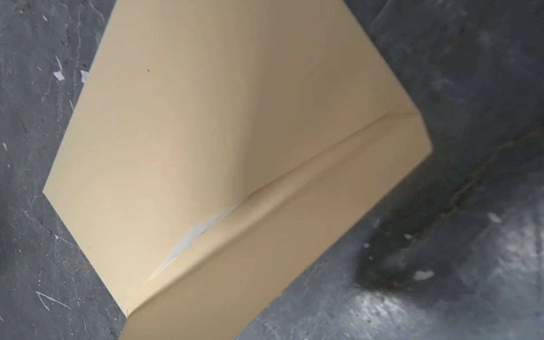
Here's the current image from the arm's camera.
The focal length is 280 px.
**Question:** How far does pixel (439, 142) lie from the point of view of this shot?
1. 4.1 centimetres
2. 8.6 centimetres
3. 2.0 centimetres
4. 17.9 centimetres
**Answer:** 2

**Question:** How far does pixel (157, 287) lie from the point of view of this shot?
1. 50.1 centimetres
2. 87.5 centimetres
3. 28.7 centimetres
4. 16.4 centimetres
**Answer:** 4

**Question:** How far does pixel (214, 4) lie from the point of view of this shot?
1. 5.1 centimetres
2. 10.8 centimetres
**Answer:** 2

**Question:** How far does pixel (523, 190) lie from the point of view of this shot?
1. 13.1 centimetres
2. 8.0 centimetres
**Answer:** 2

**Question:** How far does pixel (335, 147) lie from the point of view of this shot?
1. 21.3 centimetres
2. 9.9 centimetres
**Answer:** 2

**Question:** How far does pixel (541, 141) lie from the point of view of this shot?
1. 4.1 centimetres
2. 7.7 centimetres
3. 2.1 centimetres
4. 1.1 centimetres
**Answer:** 2

